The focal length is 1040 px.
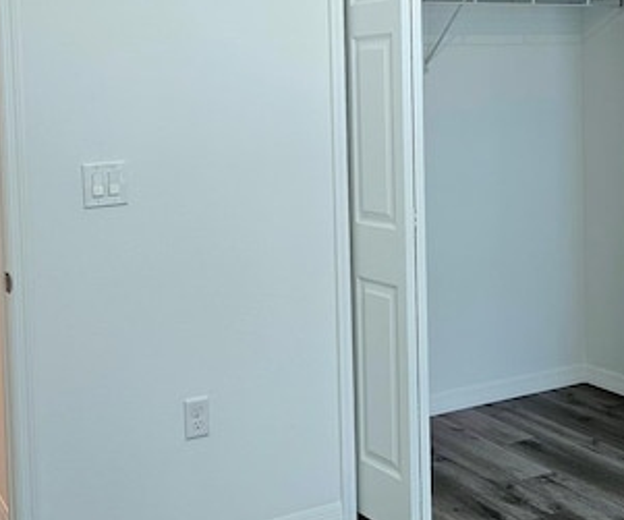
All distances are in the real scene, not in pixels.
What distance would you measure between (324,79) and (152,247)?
76cm

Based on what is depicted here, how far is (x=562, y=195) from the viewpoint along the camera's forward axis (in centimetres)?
473

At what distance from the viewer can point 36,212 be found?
9.39 ft

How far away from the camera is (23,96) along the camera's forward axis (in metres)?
2.79

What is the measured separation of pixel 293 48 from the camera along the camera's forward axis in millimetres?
3166

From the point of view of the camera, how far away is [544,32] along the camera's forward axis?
15.0ft

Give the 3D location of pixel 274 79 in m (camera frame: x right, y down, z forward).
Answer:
(-0.11, -0.55, 3.15)

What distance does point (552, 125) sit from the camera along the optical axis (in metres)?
4.66

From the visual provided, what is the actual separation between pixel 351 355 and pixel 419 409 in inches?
11.8

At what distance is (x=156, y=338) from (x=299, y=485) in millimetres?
715

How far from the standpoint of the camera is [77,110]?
287cm

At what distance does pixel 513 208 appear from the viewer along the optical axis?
182 inches

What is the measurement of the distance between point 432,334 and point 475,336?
0.24 meters

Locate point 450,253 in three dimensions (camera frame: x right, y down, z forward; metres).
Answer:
(0.60, -0.03, 4.50)

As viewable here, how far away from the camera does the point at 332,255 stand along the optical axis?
11.0 ft

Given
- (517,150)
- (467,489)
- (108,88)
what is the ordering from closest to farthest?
(108,88) < (467,489) < (517,150)

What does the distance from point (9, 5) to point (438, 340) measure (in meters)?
2.45

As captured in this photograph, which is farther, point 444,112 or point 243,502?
point 444,112

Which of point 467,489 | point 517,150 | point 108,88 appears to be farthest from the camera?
point 517,150

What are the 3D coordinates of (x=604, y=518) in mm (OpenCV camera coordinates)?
(963, 847, 3483)

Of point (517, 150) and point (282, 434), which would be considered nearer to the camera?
point (282, 434)

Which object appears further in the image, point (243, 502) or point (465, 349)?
point (465, 349)

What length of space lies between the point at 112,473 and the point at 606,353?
259cm
